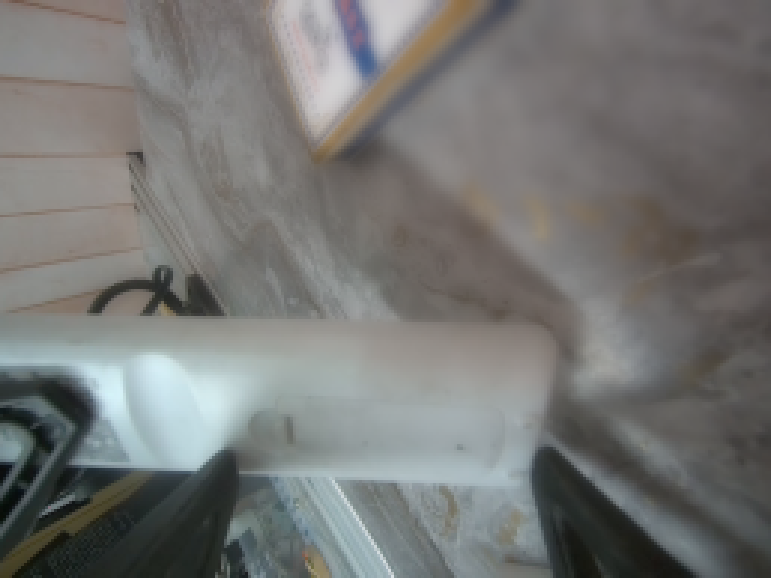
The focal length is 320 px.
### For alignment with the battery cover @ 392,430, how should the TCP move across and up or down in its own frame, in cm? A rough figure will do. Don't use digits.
zero centimetres right, two centimetres up

